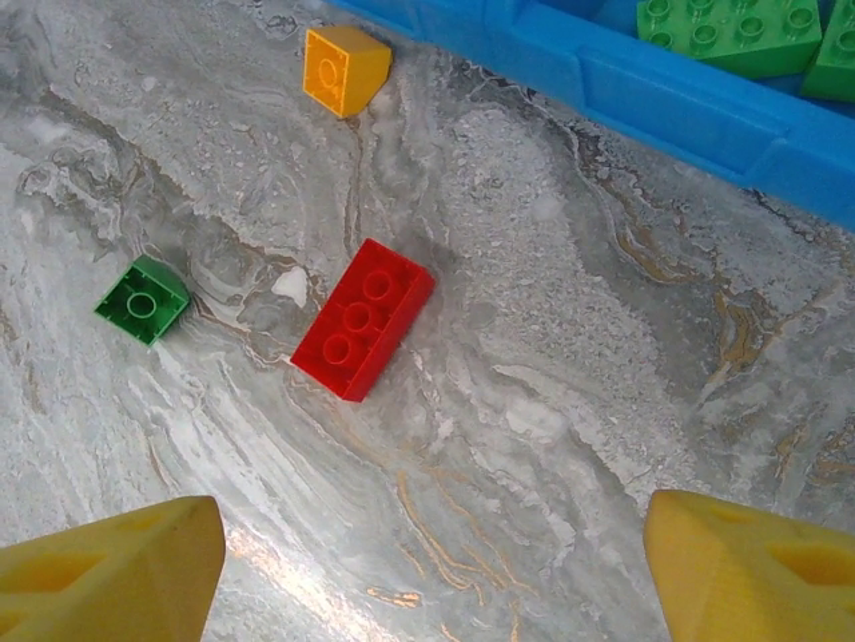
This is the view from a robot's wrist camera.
Is it accurate to tell a viewer of this photo that the orange-yellow brick @ (345, 70) sits on the right side of the green lego @ (147, 300)?
Options: yes | no
=> yes
A curtain is raised over the photo from its bottom edge. Which of the green lego @ (147, 300) or the orange-yellow brick @ (345, 70) gets covered first?
Options: the green lego | the orange-yellow brick
=> the green lego
Which direction, left or right as seen by the camera, moves the green brick @ (830, 79) horizontally farther from the orange-yellow brick @ (345, 70)?
Options: right | left
=> right
Once the image is turned upside down by a half-turn rotation, is the green brick @ (830, 79) on the left or right of the green lego @ (147, 300)?
Options: right | left
=> left
